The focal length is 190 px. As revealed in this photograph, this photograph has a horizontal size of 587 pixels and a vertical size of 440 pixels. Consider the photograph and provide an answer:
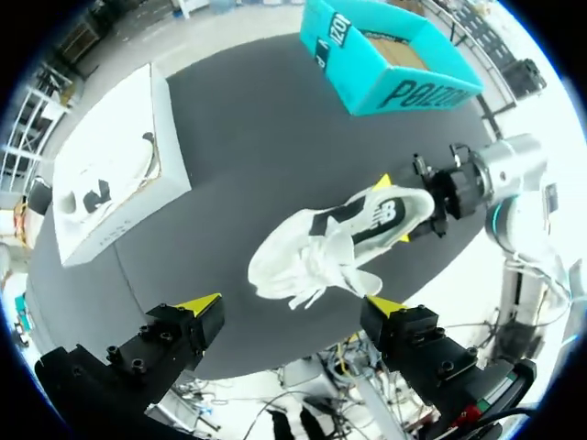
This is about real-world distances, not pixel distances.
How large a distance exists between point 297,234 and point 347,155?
0.176 m

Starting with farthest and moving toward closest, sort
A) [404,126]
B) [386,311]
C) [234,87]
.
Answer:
[404,126]
[234,87]
[386,311]

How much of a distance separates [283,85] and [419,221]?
0.351 meters

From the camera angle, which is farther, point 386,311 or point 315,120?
point 315,120

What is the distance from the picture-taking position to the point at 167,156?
23.1 centimetres

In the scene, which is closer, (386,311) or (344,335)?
(386,311)

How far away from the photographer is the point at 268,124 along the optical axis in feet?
1.023

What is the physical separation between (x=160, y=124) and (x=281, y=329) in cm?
41.1

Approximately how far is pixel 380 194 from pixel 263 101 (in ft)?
0.884

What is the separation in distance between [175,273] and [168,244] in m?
0.056

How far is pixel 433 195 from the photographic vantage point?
24.1cm

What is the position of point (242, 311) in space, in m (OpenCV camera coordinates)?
(-0.093, 0.153, 0.314)

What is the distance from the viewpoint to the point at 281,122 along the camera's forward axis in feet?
1.030

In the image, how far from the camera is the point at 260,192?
1.027 feet

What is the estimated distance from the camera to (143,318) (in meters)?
0.292

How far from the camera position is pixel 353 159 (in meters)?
0.328

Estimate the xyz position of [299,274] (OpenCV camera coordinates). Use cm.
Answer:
(0.6, 6.4, 24.8)

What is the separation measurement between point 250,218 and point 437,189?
303mm

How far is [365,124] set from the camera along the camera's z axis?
0.330 m

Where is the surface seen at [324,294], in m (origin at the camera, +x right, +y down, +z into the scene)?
(0.052, 0.123, 0.327)

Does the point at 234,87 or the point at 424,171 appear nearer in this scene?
the point at 424,171

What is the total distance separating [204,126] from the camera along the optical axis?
30.0 centimetres

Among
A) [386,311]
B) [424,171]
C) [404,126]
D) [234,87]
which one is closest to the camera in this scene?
[386,311]
